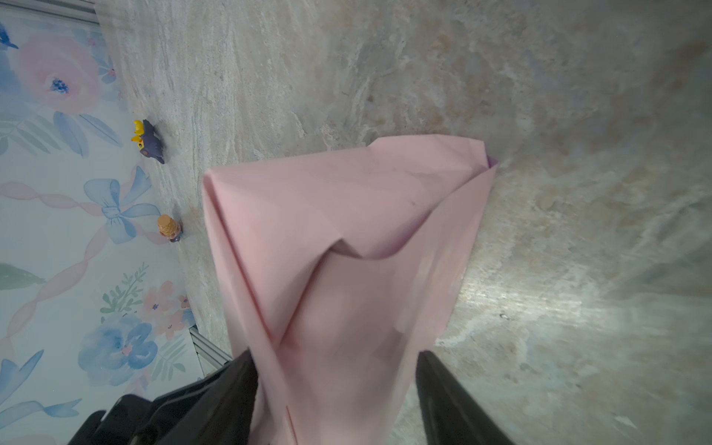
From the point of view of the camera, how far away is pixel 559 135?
131 millimetres

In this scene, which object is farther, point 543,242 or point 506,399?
point 506,399

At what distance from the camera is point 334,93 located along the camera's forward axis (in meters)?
0.210

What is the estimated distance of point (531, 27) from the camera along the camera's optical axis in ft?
0.418

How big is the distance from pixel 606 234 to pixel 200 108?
0.427 meters

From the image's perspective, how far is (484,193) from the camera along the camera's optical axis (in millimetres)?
157

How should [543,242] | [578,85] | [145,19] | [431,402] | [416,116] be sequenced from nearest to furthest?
[431,402], [578,85], [543,242], [416,116], [145,19]

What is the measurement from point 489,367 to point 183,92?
18.84 inches

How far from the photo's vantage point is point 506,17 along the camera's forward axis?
0.132 metres

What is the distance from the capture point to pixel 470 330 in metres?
0.189

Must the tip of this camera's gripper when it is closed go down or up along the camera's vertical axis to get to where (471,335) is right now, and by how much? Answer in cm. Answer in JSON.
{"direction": "down", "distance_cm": 2.9}

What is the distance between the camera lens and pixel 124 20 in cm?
42.9

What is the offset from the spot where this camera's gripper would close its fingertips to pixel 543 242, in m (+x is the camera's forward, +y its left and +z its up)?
(0.052, -0.120, 0.040)

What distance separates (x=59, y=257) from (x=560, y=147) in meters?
0.787

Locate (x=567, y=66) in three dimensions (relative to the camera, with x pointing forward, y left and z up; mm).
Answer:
(123, -113, 72)

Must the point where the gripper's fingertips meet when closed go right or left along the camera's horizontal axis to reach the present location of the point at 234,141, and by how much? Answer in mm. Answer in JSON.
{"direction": "left", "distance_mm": 136}

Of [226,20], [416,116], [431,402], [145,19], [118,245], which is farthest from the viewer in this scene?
[118,245]

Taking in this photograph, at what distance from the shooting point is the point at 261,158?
29.3cm

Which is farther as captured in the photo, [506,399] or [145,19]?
[145,19]

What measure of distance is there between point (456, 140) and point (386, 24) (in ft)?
0.290

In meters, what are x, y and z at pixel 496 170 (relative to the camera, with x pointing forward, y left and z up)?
(0.152, -0.095, 0.030)

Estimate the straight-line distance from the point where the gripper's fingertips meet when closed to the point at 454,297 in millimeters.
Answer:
127

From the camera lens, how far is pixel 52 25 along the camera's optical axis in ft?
1.658

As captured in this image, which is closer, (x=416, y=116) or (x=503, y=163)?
(x=503, y=163)

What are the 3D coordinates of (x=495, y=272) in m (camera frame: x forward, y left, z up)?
(0.167, -0.104, -0.031)

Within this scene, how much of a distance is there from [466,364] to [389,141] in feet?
0.573

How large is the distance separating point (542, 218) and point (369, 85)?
14.1 centimetres
